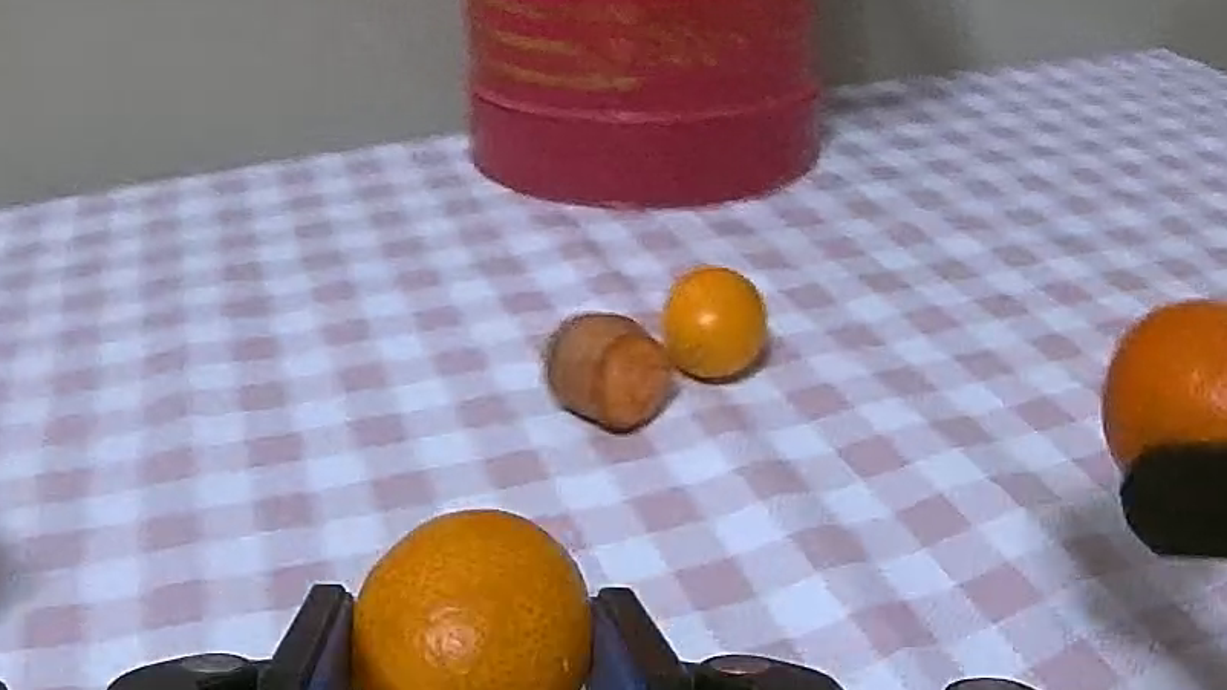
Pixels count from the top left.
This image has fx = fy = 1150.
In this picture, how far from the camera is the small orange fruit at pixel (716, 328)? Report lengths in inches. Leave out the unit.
12.4
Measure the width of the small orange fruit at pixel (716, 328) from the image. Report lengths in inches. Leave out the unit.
1.2
